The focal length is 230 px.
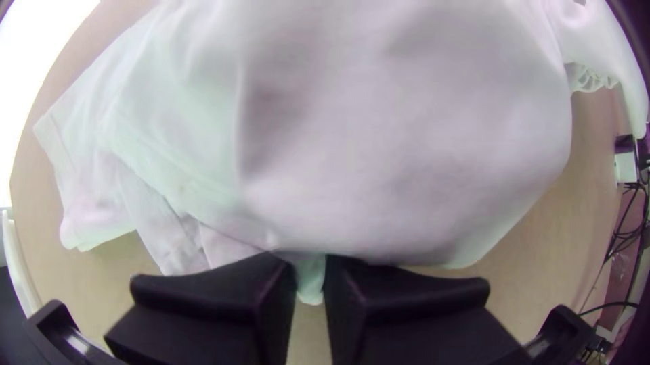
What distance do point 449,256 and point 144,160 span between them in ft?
0.486

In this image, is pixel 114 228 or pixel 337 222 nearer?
pixel 337 222

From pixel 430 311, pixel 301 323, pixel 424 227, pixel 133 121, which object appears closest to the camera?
pixel 430 311

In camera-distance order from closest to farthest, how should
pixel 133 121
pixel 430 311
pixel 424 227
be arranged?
1. pixel 430 311
2. pixel 424 227
3. pixel 133 121

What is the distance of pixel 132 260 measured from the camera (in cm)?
12.5

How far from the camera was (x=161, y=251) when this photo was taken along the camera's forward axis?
112mm

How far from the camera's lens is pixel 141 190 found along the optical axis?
0.112m

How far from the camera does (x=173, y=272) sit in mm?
111

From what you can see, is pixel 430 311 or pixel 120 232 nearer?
pixel 430 311

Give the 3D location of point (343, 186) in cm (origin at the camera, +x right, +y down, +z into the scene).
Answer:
(0.9, 0.0, 6.2)

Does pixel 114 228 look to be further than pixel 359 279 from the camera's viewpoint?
Yes

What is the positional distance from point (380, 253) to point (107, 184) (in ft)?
0.529

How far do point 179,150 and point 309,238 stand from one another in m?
0.075

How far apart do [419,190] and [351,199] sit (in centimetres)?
1.9

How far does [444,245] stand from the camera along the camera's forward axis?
0.199 ft

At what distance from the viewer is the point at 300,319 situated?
0.120 meters

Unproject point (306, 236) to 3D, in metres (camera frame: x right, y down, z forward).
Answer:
(-0.001, 0.015, 0.068)

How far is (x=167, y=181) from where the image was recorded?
107 millimetres

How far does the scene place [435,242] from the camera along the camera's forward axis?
0.060m

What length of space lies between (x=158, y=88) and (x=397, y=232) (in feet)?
0.395

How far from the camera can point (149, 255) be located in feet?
0.408

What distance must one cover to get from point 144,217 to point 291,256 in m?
0.096

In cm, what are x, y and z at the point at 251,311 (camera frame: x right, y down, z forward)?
(-1.0, 2.2, 3.6)
